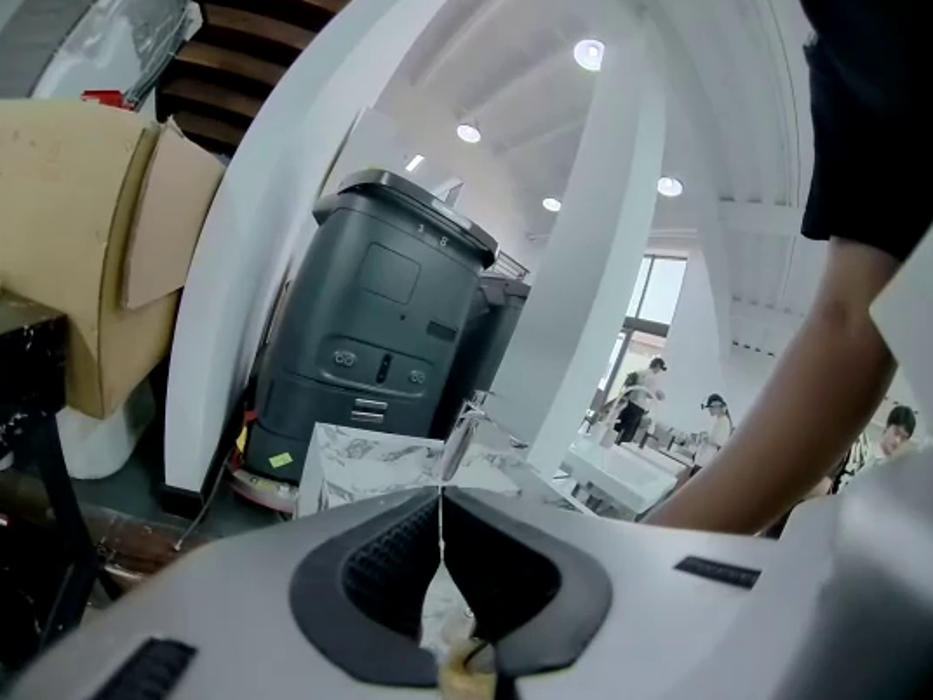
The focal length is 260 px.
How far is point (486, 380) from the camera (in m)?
1.12
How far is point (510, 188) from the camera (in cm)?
508.3
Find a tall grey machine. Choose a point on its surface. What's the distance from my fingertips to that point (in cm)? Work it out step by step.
Where the fingertips would meet: pixel (456, 479), depth ≈ 11.0 cm
Tall grey machine: pixel (389, 328), depth ≈ 70.8 cm
Ahead = object depth - fingertip depth = 70.8 - 11.0 = 59.8 cm
Right of the fingertips ≈ -14.2 cm
Down from the fingertips ≈ -13.7 cm
Straight-line distance = sqrt(ahead^2 + right^2 + down^2) = sqrt(59.8^2 + (-14.2)^2 + (-13.7)^2) = 63.0 cm
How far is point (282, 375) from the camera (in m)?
0.64
